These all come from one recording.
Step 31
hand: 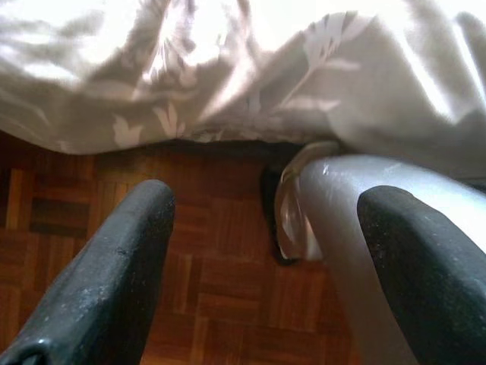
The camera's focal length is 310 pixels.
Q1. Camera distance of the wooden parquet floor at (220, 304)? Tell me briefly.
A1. Its depth is about 0.674 meters.

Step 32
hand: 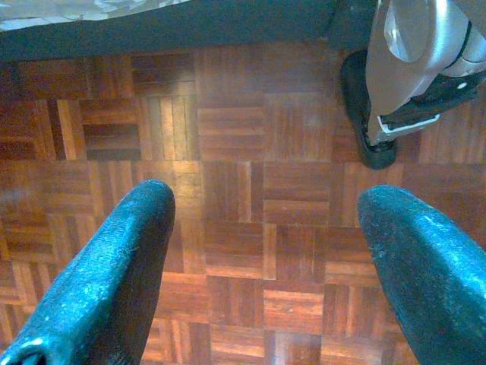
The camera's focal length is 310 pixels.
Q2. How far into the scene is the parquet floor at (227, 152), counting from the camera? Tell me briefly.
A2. The depth is 0.654 meters.

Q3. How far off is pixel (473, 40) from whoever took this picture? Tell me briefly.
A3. About 0.190 meters.

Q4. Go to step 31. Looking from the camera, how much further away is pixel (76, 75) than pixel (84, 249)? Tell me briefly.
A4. 0.158 meters.

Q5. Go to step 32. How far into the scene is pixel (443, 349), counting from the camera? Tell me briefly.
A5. Estimated at 0.064 meters.

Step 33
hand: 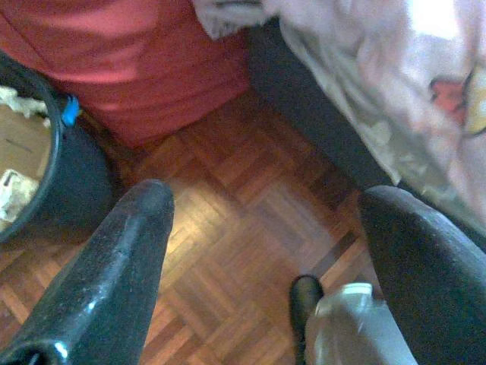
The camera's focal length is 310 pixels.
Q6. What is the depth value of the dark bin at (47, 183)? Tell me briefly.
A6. 0.383 meters.

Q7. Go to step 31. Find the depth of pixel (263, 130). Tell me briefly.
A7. It's roughly 0.259 meters from the lens.

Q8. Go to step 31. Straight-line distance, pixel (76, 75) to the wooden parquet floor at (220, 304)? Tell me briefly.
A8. It's about 0.574 meters.

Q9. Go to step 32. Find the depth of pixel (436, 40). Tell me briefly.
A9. 0.201 meters, roughly.

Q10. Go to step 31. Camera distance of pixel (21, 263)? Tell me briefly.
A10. That's 0.682 meters.

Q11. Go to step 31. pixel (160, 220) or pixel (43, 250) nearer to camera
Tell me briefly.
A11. Pixel (160, 220).

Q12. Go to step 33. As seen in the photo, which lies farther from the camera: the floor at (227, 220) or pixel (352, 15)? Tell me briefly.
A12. It would be the floor at (227, 220).

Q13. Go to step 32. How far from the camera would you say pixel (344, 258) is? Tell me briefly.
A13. It's 0.665 meters away.

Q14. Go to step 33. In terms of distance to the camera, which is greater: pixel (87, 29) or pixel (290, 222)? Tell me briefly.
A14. It would be pixel (290, 222).

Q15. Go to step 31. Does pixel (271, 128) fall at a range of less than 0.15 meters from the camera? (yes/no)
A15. no

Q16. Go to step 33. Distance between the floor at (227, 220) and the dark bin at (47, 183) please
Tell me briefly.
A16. Estimated: 0.364 meters.

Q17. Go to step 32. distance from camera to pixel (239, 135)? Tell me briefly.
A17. The depth is 0.641 meters.

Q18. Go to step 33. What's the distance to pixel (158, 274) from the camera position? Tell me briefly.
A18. Pixel (158, 274) sits about 0.084 meters away.

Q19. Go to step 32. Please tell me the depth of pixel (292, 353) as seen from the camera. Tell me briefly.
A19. 0.739 meters.

